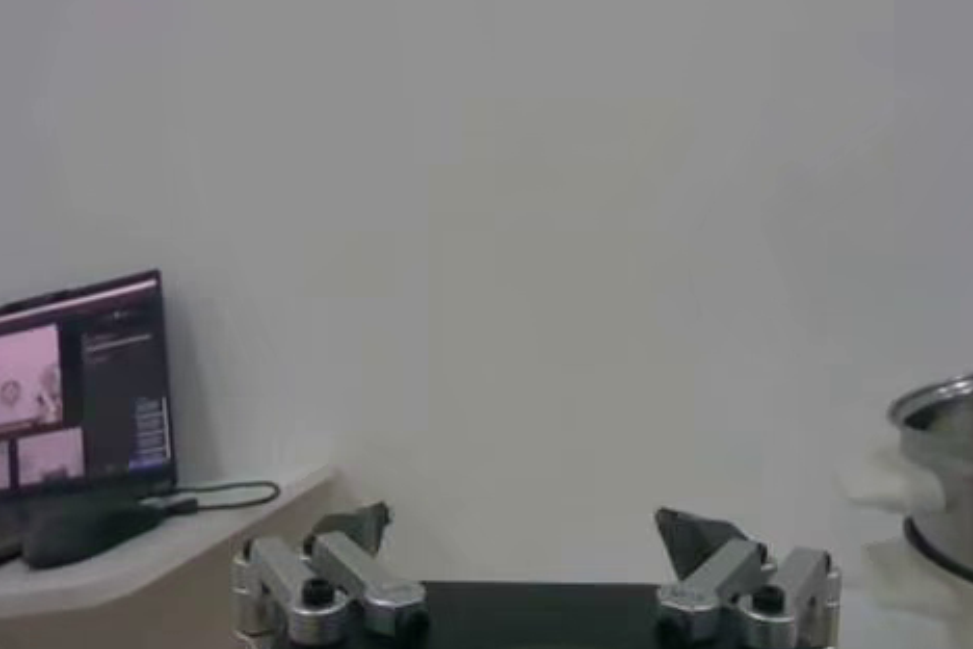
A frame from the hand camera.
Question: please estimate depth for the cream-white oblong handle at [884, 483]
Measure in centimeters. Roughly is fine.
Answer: 38

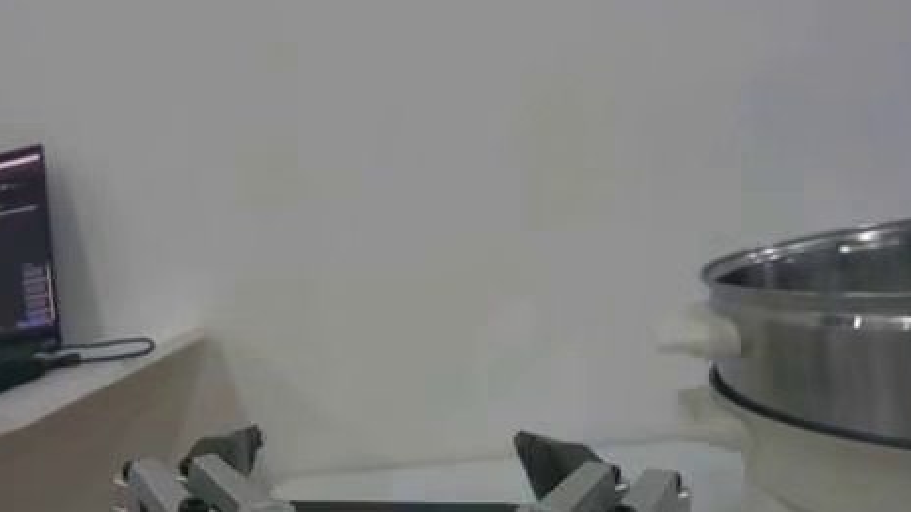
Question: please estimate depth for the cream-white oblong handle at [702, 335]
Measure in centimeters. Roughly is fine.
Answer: 40

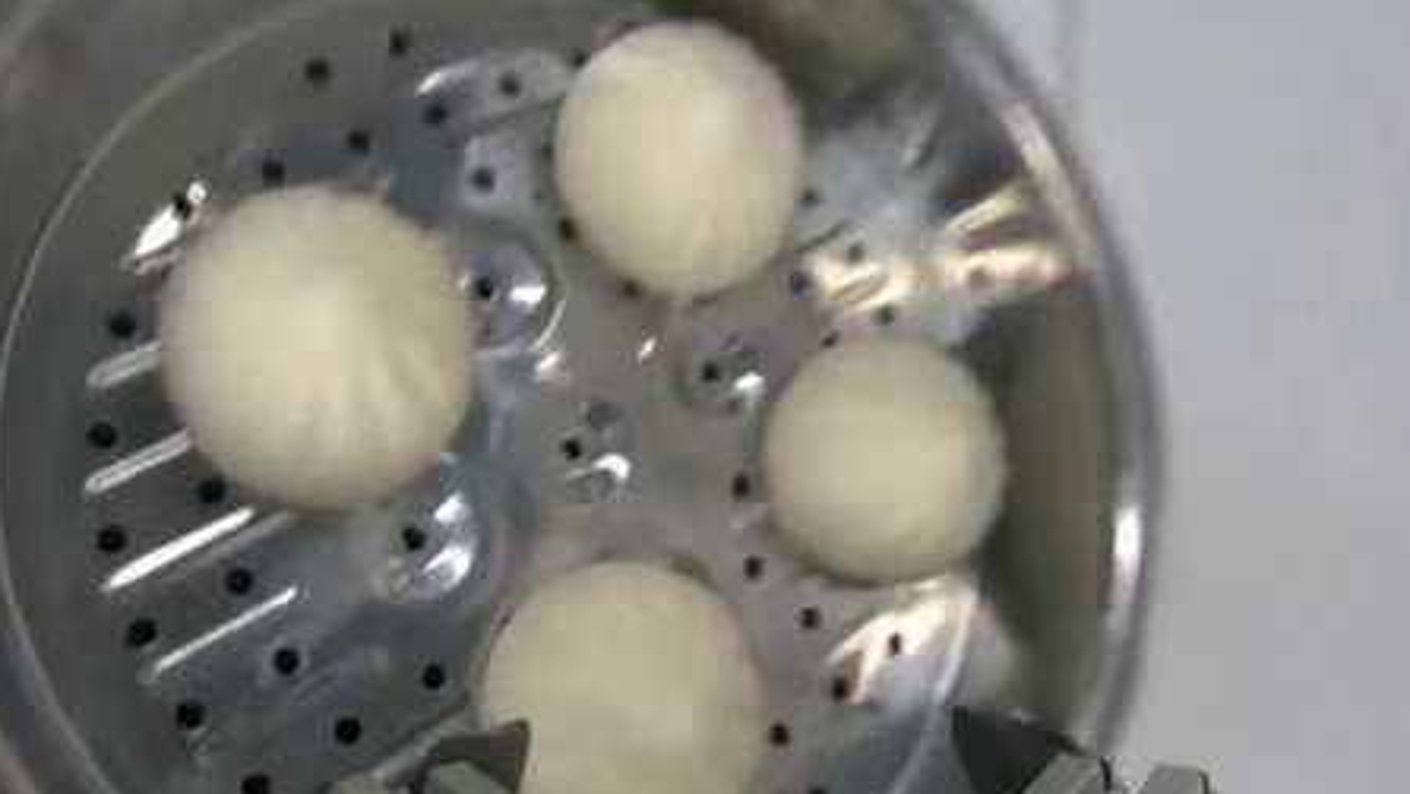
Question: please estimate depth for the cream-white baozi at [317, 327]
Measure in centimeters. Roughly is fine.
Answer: 23

